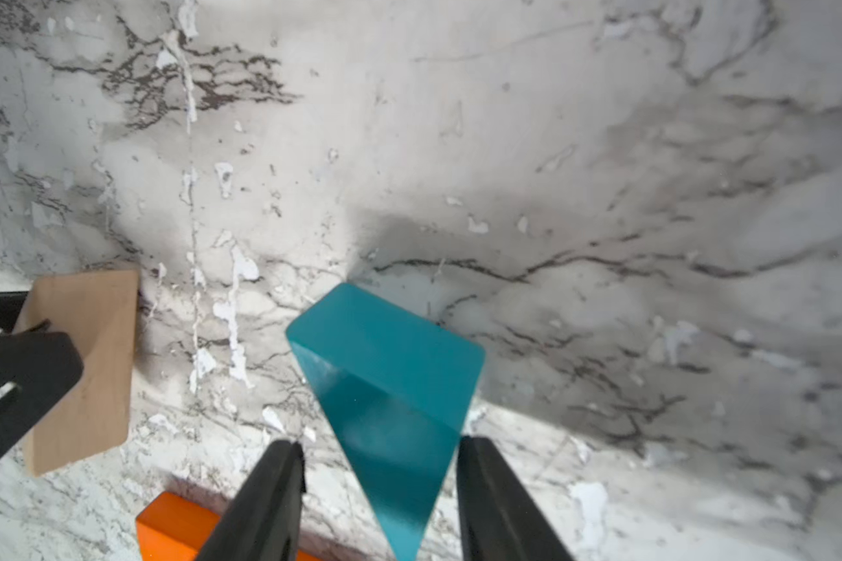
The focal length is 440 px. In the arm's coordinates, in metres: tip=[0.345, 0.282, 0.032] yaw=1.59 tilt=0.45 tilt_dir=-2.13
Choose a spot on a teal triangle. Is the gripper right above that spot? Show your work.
Teal triangle: at (382, 394)
Spot straight below the gripper: (371, 469)
Error right in the picture ≈ 0.004 m
Error up in the picture ≈ 0.021 m
Picture right, in the arm's axes = (cos(yaw), sin(yaw)) = (cos(1.59), sin(1.59)) = (-0.019, 1.000)
Picture up, in the arm's axes = (-sin(yaw), cos(yaw)) = (-1.000, -0.019)
Move = error right × picture right + error up × picture up = 0.004 × (-0.019, 1.000) + 0.021 × (-1.000, -0.019) = (-0.021, 0.004) m
New position = tip + move = (0.345, 0.282) + (-0.021, 0.004) = (0.324, 0.286) m
Distance to move = √((-0.021)² + 0.004²) = 0.021 m
Lined up (within 0.02 m)? 0.021 ≥ 0.02, so no
